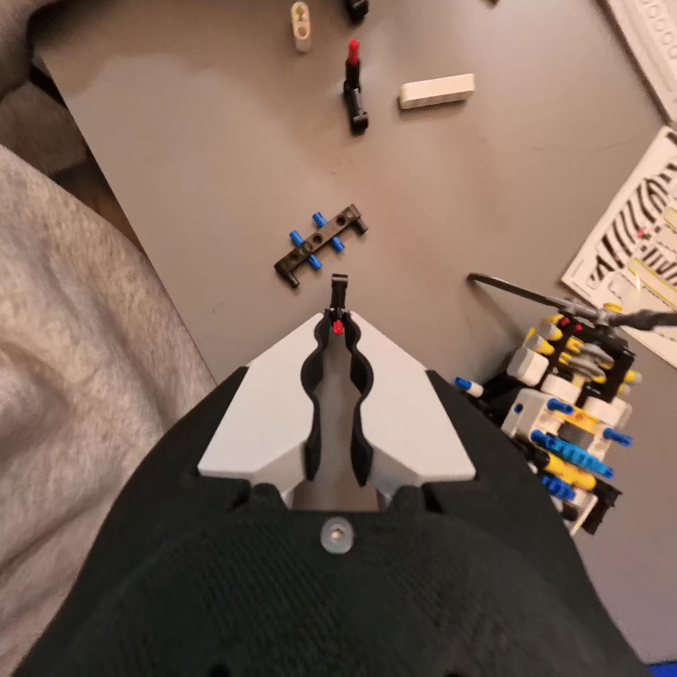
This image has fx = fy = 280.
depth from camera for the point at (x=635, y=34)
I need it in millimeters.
155 mm
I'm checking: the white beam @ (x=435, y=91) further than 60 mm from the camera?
Yes
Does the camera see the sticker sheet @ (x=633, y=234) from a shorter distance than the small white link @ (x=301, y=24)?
No
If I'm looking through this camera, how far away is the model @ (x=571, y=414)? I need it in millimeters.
120 mm
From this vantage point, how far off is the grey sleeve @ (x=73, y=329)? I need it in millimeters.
132 mm
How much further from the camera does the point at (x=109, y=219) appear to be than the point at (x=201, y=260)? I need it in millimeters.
30 mm
